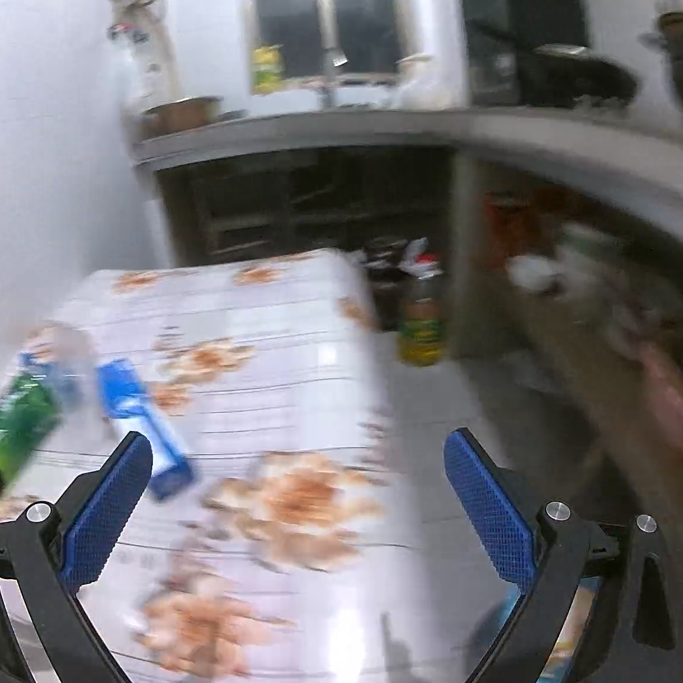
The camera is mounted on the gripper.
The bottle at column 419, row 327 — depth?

roughly 103.9 cm

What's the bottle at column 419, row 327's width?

roughly 11.8 cm

